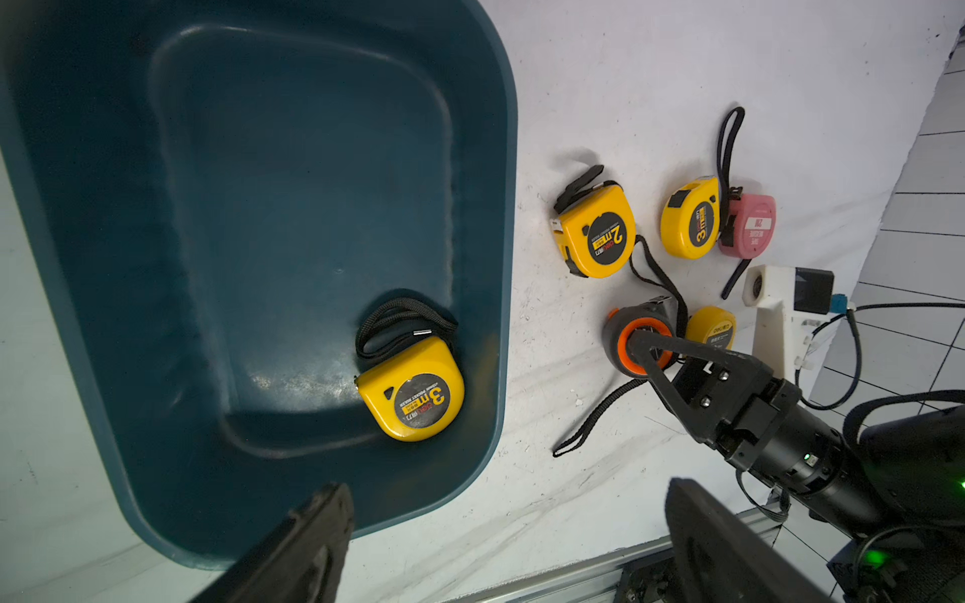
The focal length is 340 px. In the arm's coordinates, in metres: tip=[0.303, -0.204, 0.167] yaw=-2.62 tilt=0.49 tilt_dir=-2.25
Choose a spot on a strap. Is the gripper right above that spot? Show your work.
Strap: at (403, 308)
Where the gripper would land: (395, 324)
Offset right in the image ≈ 0.006 m
Offset up in the image ≈ 0.008 m
Image right, in the arm's axes = (cos(yaw), sin(yaw)) = (cos(-2.62), sin(-2.62)) = (-0.867, -0.498)
Image up, in the arm's axes = (-sin(yaw), cos(yaw)) = (0.498, -0.867)
Move = offset right × image right + offset up × image up = 0.006 × (-0.867, -0.498) + 0.008 × (0.498, -0.867) = (-0.001, -0.010) m
New position = tip + move = (0.303, -0.204) + (-0.001, -0.010) = (0.302, -0.214) m
Length of the move = √((-0.001)² + (-0.010)²) = 0.010 m
Lined up (within 0.02 m)? 0.010 < 0.02, so yes
